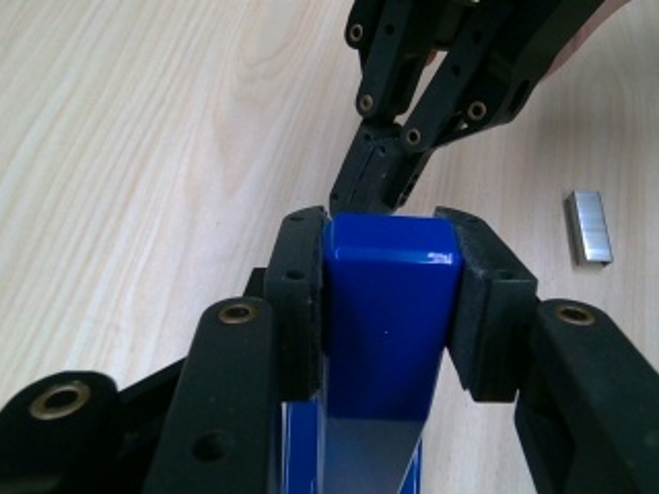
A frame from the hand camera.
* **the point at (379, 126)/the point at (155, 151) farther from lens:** point at (155, 151)
